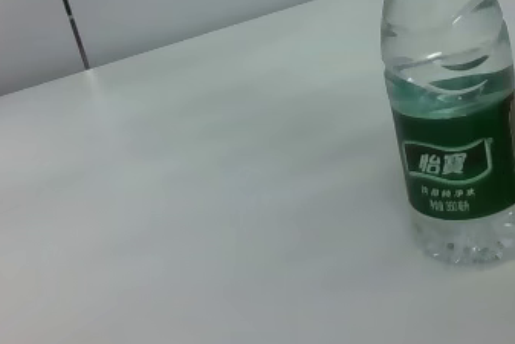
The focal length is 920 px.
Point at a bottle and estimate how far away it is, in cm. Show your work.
Position in the image: (446, 54)
Edge pixels: (386, 84), (512, 66)
Size in the image = √((512 - 386)² + (84 - 66)²) = 127 px
Physical size ≈ 5.8 cm
Depth = focal length × physical size / size in the image = 920 × 5.8 / 127 = 42.0 cm
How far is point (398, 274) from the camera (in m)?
0.462
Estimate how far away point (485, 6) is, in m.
0.413
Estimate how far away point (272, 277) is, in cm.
48.2
